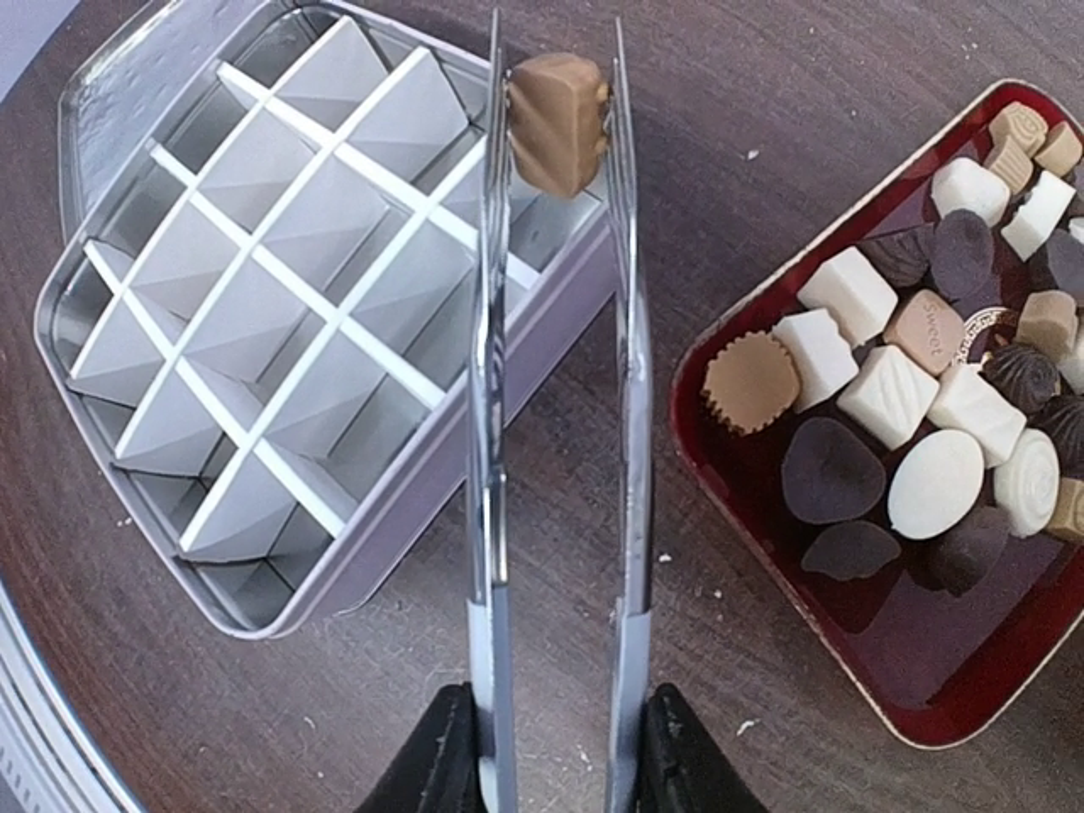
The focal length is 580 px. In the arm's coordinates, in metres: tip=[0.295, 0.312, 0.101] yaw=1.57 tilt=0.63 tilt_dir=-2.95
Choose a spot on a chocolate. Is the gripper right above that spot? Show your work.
Chocolate: pixel (834, 478)
Where the gripper would land: (597, 623)
Error right in the image ≈ 0.074 m
Error up in the image ≈ 0.043 m
Image right, in the arm's axes = (cos(yaw), sin(yaw)) = (cos(1.57), sin(1.57)) = (0.001, 1.000)
Image up, in the arm's axes = (-sin(yaw), cos(yaw)) = (-1.000, 0.001)
Move = error right × image right + error up × image up = 0.074 × (0.001, 1.000) + 0.043 × (-1.000, 0.001) = (-0.043, 0.074) m
Goal = tip + move = (0.295, 0.312) + (-0.043, 0.074) = (0.252, 0.386) m
Distance to move = √((-0.043)² + 0.074²) = 0.086 m
Lined up (within 0.02 m)? 0.086 ≥ 0.02, so no
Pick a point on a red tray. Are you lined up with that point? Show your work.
Red tray: pixel (939, 661)
Where the gripper would land: (597, 623)
Error right in the image ≈ 0.122 m
Error up in the image ≈ -0.025 m
Image right, in the arm's axes = (cos(yaw), sin(yaw)) = (cos(1.57), sin(1.57)) = (0.001, 1.000)
Image up, in the arm's axes = (-sin(yaw), cos(yaw)) = (-1.000, 0.001)
Move = error right × image right + error up × image up = 0.122 × (0.001, 1.000) + (-0.025) × (-1.000, 0.001) = (0.025, 0.122) m
Goal = tip + move = (0.295, 0.312) + (0.025, 0.122) = (0.320, 0.434) m
Distance to move = √(0.025² + 0.122²) = 0.125 m
Lined up (within 0.02 m)? 0.125 ≥ 0.02, so no
